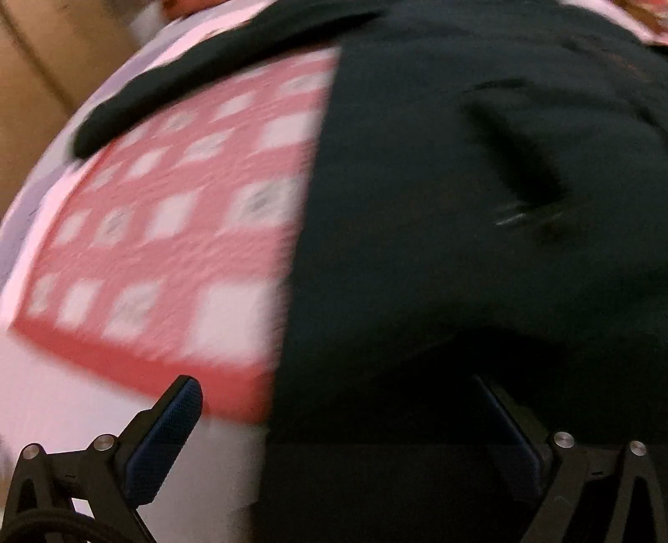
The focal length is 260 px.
The distance between the camera and the surface at (162, 318) comes out to 5.2 inches.
From the camera's viewpoint, the closer of the surface at (119, 320) and the surface at (308, 505) is the surface at (308, 505).
From where the picture was taken, the surface at (293, 351) is about 4.3 inches away.
The distance between the lens and the surface at (254, 478) is 3.5 inches.
The distance separating the surface at (254, 478) and the surface at (293, 351) is roughly 2.5 inches.
